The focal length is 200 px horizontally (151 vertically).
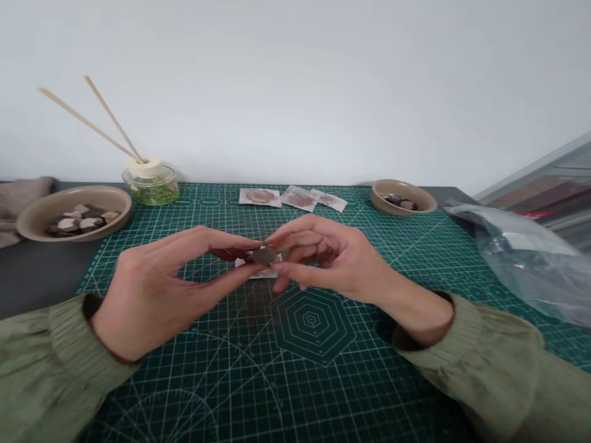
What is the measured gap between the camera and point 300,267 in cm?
17.0

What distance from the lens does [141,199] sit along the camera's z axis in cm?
26.1

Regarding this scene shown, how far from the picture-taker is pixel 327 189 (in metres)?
0.424

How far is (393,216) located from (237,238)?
0.342 metres

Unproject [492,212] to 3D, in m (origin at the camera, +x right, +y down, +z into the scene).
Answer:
(0.358, -0.022, 0.441)

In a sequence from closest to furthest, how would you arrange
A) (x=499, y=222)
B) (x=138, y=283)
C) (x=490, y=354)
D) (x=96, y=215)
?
1. (x=138, y=283)
2. (x=490, y=354)
3. (x=96, y=215)
4. (x=499, y=222)

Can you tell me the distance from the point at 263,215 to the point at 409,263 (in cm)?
23.7

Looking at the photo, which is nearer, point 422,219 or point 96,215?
point 96,215

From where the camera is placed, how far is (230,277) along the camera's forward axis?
152 millimetres

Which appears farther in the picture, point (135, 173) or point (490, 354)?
point (135, 173)

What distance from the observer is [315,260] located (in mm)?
229

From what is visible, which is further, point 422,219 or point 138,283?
point 422,219

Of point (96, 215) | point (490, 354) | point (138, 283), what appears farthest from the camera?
point (96, 215)

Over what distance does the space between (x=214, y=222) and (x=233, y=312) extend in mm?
161

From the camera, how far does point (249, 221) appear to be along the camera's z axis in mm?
303

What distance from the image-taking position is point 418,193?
0.412m

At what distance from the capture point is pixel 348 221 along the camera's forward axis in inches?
14.37

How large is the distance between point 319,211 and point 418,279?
0.621 feet

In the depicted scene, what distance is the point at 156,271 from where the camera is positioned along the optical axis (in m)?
0.107

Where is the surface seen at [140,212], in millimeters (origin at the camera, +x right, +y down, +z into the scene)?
(-232, -19, 256)

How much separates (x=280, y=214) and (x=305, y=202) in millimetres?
61

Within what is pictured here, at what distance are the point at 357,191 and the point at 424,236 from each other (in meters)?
0.159

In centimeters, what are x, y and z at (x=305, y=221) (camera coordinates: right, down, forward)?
(0.8, 0.1, 18.3)
